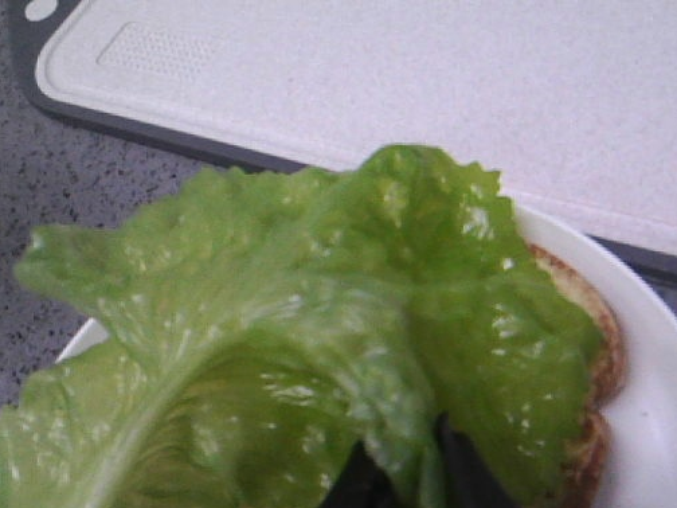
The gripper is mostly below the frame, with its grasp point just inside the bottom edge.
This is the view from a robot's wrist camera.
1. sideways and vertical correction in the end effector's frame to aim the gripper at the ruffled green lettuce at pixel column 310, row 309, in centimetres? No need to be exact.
2 cm left, 3 cm up
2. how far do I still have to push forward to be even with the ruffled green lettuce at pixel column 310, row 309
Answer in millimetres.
Approximately 16 mm
